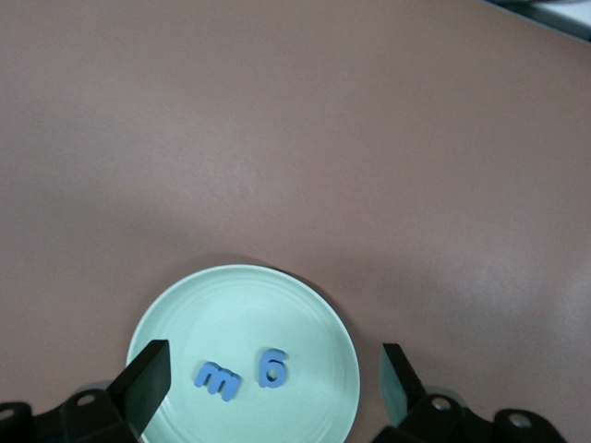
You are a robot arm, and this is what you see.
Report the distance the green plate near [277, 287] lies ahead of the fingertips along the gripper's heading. 15 centimeters
